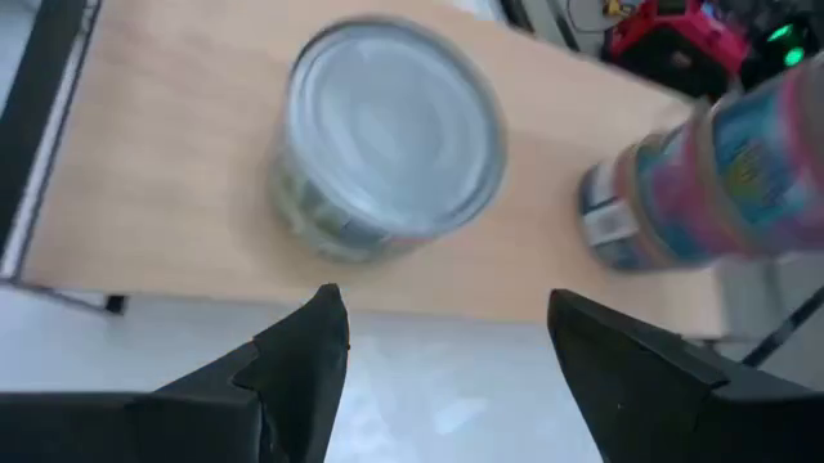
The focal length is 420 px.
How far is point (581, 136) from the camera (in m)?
0.300
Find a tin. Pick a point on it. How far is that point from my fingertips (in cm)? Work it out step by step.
Where the fingertips would meet: at (458, 304), depth ~ 10.9 cm
Tin: at (388, 174), depth ~ 15.4 cm
Ahead = object depth - fingertip depth = 15.4 - 10.9 = 4.5 cm
Right of the fingertips ~ -2.1 cm
Down from the fingertips ~ -4.0 cm
Straight-line distance = sqrt(ahead**2 + right**2 + down**2) = sqrt(4.5**2 + (-2.1)**2 + (-4.0)**2) = 6.4 cm
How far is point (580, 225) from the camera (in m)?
0.275
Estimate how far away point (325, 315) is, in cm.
8.7
